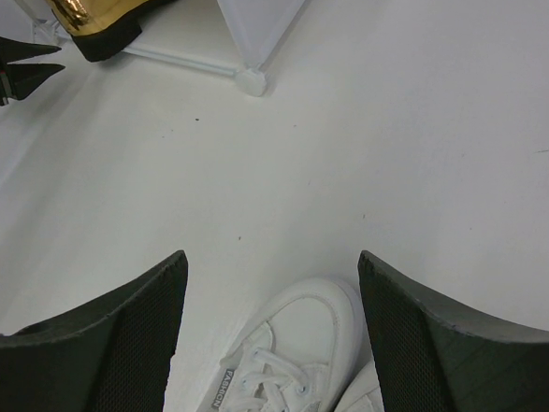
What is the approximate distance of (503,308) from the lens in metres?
0.273

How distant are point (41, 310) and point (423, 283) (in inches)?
14.98

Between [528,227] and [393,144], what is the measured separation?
13.6cm

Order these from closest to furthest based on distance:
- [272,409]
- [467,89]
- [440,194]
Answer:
[272,409] < [440,194] < [467,89]

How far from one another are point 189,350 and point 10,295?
23.4 cm

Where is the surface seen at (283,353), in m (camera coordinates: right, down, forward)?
(0.006, 0.101, 0.249)

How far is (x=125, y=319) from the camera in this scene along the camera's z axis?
89mm

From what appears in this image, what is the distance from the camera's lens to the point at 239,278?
339mm

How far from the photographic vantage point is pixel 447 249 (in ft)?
0.992

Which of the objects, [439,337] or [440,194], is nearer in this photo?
[439,337]

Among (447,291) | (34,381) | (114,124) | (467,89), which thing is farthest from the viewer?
(114,124)

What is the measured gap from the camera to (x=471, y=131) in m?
0.343

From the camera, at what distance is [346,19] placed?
0.450 meters

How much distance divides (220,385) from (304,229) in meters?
0.153

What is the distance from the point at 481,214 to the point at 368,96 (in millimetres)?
168

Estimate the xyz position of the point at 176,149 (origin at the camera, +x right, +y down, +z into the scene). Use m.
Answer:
(-0.115, -0.067, 0.431)

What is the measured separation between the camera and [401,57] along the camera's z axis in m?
0.403

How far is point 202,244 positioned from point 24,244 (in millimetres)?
233

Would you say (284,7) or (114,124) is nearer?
(284,7)

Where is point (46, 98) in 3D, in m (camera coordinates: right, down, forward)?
(-0.342, -0.161, 0.545)

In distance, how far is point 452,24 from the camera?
404 millimetres

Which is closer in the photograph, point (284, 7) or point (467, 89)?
point (467, 89)

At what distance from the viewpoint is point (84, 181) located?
0.448 m
